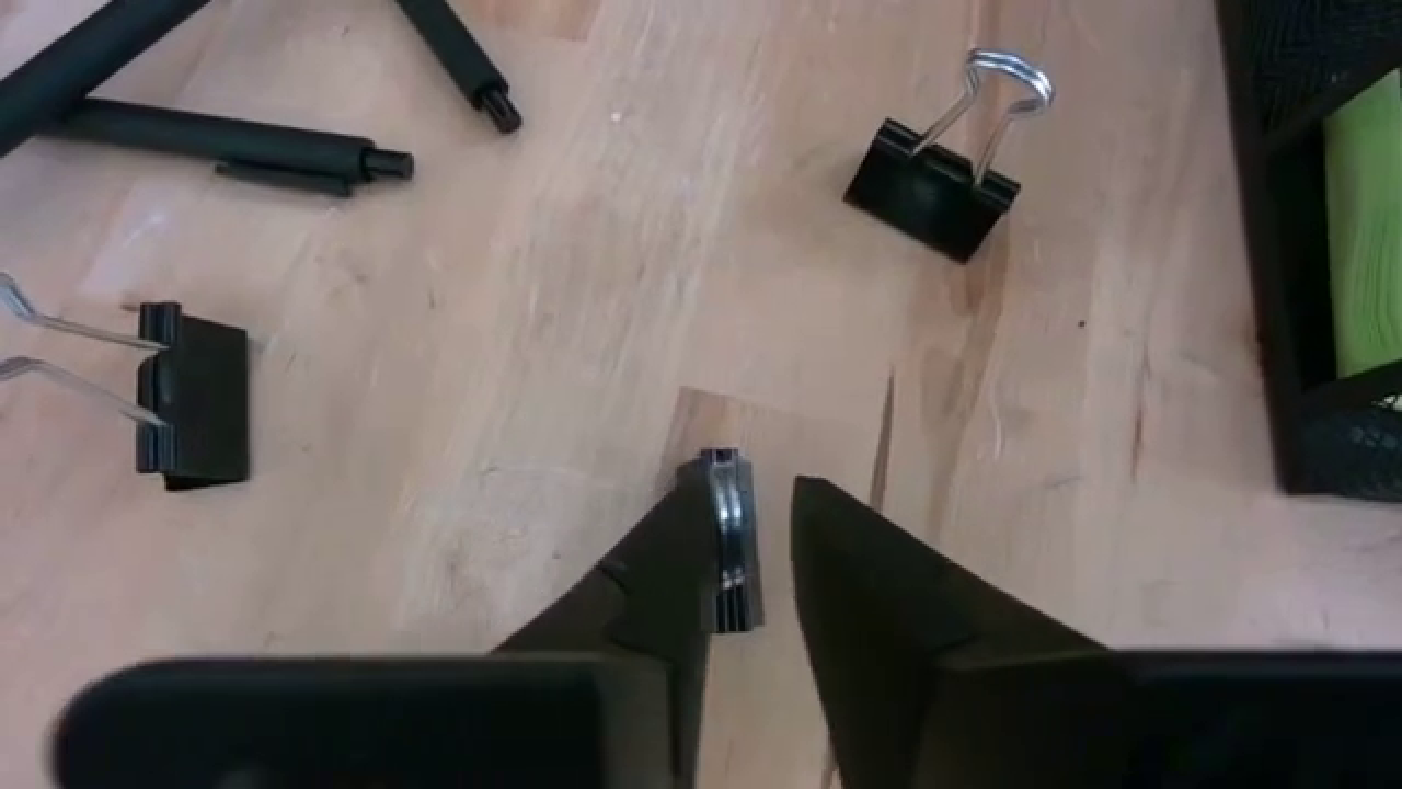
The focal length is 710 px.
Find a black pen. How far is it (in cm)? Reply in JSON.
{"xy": [309, 161], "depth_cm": 15.4}
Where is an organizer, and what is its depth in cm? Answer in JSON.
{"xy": [1311, 51], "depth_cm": 15.9}
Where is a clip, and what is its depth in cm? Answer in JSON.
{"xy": [936, 196], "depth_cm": 15.4}
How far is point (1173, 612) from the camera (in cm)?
14.3
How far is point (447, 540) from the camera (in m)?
0.14
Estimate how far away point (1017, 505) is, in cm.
14.8
